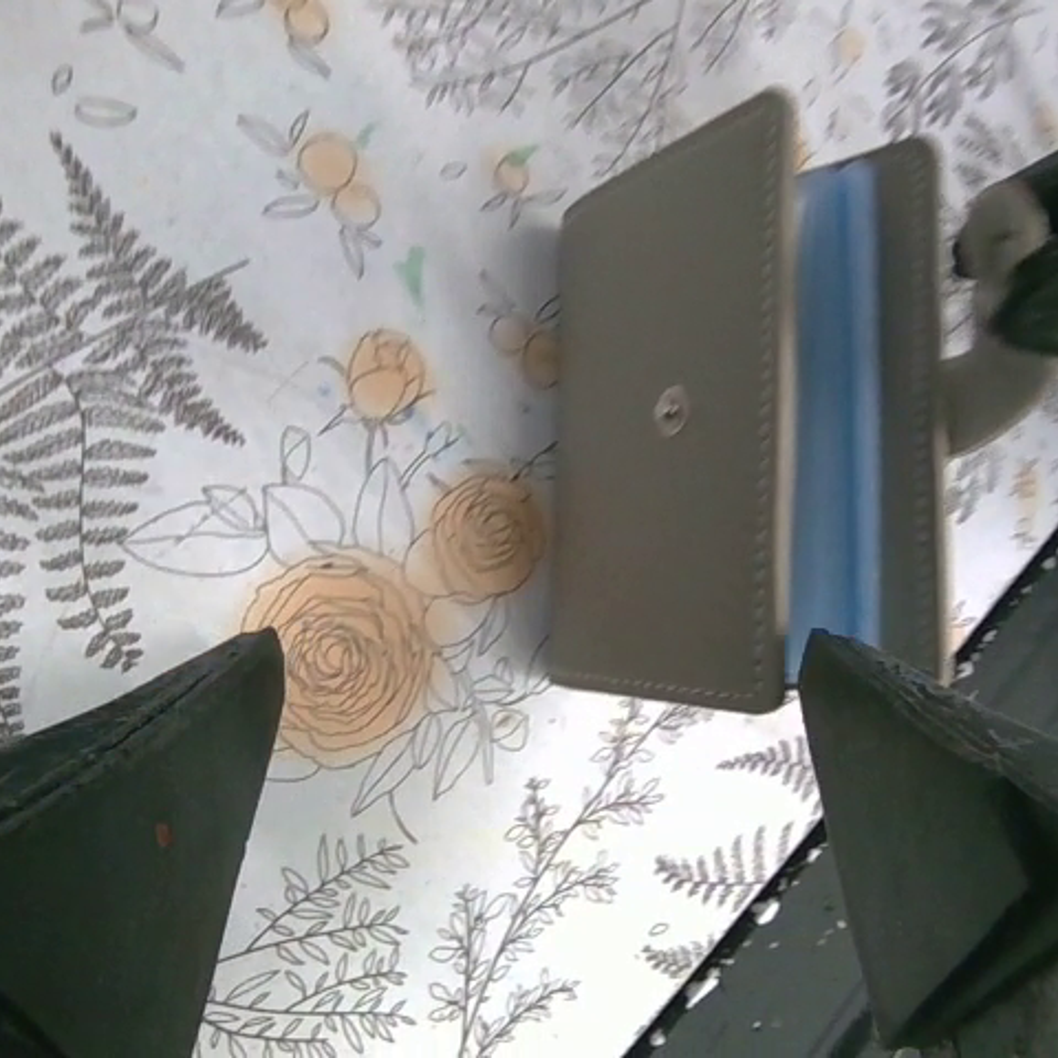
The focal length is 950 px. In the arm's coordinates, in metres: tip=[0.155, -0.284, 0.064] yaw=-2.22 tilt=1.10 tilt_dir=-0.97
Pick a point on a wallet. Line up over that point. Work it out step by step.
Wallet: pixel (746, 413)
Spot straight below the gripper: (413, 659)
Error right in the image ≈ 0.032 m
Error up in the image ≈ 0.041 m
Image right, in the arm's axes = (cos(yaw), sin(yaw)) = (cos(-2.22), sin(-2.22)) = (-0.605, -0.797)
Image up, in the arm's axes = (-sin(yaw), cos(yaw)) = (0.797, -0.605)
Move = error right · image right + error up · image up = 0.032 · (-0.605, -0.797) + 0.041 · (0.797, -0.605) = (0.013, -0.050) m
Goal = tip + move = (0.155, -0.284) + (0.013, -0.050) = (0.168, -0.334) m
Distance to move = √(0.013² + (-0.050)²) = 0.052 m
Already lined up (within 0.02 m)? 0.052 ≥ 0.02, so no
